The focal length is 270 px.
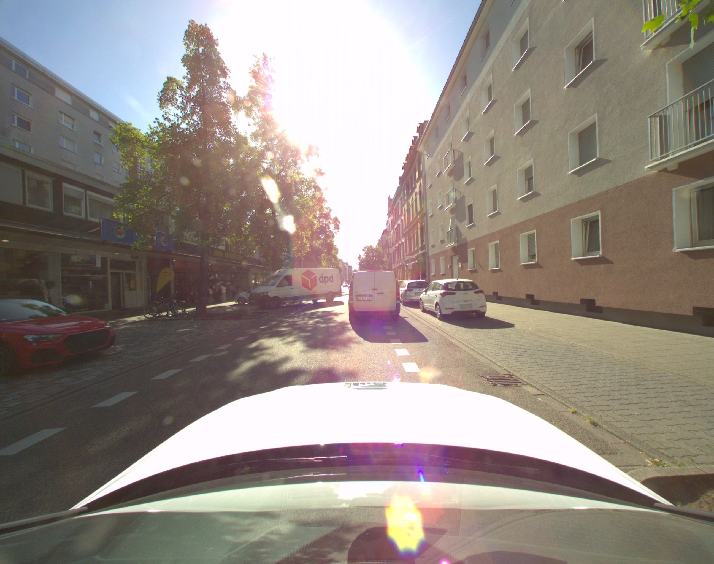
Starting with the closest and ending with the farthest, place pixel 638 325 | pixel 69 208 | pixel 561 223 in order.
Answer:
pixel 638 325 → pixel 561 223 → pixel 69 208

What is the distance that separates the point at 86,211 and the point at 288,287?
35.7ft

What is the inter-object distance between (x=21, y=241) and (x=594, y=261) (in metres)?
21.2

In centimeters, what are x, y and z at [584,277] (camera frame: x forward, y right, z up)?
(844, 704, 8)

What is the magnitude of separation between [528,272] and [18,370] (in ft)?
48.8

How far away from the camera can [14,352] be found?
492 centimetres

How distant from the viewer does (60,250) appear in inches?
497

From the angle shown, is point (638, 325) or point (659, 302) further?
point (638, 325)

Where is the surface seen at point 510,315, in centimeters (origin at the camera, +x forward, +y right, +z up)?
(973, 541, -127)

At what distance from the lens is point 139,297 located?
17205mm

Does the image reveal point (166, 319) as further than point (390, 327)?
Yes

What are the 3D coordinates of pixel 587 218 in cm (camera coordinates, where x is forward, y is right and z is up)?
(865, 731, 197)

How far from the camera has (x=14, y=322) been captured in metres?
5.16

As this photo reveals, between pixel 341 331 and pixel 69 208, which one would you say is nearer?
pixel 341 331

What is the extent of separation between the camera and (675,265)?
601cm

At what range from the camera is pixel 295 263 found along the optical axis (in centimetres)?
3534

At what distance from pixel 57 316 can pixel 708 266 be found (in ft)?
45.5

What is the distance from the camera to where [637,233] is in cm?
682

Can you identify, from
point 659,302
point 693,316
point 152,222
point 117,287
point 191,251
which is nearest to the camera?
point 693,316

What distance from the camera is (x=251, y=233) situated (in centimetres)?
2185

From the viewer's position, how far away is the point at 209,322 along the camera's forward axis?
11.2 metres

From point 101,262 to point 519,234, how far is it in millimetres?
19577

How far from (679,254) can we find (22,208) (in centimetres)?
2205
